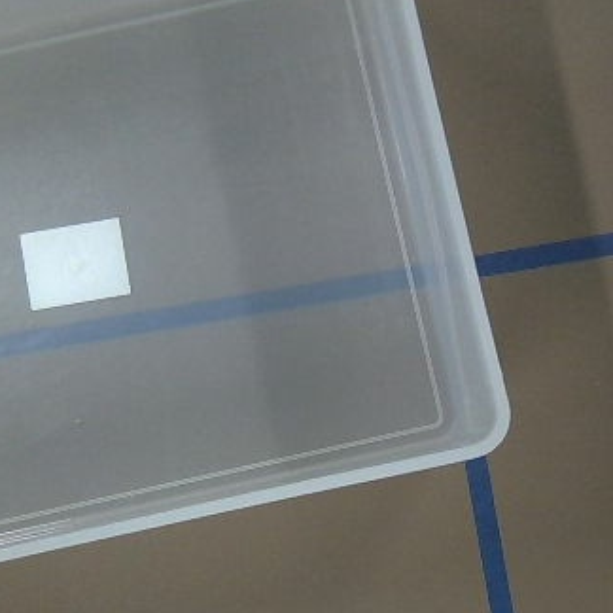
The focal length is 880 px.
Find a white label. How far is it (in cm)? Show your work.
Pixel: (76, 262)
Opposite edges: (26, 273), (125, 256)
Apparent span = √((125 − 26)² + (273 − 256)²) = 100 px
Physical span ≈ 4.4 cm
Distance = focal length × physical span ÷ apparent span = 880 × 4.4 ÷ 100 = 38.7 cm
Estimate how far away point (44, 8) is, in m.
0.391
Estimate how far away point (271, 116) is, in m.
0.392
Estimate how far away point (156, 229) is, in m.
0.390
